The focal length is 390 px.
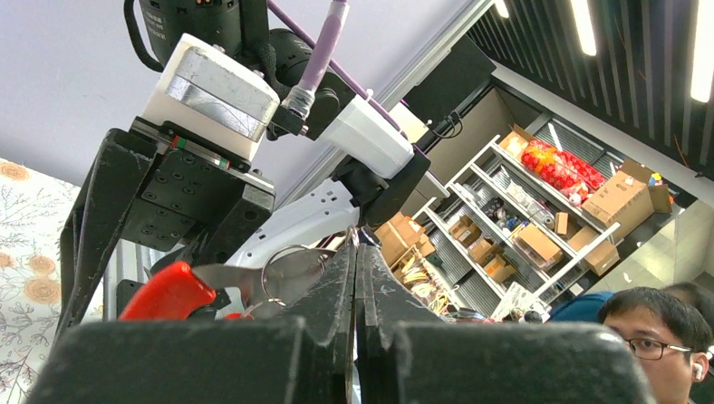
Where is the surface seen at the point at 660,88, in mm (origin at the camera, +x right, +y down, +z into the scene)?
(2607, -975, 3249)

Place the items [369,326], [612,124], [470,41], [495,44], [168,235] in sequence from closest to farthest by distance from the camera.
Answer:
[369,326], [168,235], [470,41], [612,124], [495,44]

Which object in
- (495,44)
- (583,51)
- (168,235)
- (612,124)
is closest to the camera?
(168,235)

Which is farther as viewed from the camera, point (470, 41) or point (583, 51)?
point (583, 51)

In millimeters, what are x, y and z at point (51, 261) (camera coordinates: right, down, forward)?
(-385, 75, 494)

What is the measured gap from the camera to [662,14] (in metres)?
2.74

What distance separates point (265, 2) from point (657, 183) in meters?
4.26

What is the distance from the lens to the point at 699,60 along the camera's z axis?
8.804 ft

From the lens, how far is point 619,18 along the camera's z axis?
9.994 ft

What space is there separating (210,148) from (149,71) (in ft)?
1.61

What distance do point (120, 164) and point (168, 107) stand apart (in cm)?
3.5

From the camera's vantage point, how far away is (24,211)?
522mm

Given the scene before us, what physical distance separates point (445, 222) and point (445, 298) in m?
1.13

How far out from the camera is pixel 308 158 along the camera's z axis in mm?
828

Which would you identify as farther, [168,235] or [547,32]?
[547,32]

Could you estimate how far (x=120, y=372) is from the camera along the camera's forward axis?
0.101 ft

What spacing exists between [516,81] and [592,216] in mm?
1910

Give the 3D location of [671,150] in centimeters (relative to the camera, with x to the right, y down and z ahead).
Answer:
(311.2, -50.6, 373.8)

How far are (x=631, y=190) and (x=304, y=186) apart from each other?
3737 mm

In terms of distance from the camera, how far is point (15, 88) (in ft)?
1.78

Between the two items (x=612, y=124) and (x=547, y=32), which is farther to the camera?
(x=612, y=124)

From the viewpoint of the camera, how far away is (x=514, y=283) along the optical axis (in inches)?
146.85

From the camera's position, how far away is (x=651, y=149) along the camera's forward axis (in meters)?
3.93
